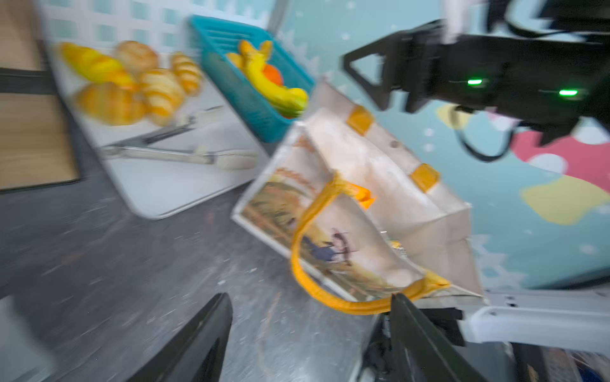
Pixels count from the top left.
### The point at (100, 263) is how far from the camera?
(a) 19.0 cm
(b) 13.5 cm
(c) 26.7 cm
(c)

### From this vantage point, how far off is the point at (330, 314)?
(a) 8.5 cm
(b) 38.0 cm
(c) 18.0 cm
(b)

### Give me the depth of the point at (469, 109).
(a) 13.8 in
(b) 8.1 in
(b)

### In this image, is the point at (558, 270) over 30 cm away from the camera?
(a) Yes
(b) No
(a)

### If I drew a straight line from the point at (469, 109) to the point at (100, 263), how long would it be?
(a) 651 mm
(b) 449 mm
(b)

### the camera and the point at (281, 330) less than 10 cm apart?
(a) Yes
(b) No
(b)

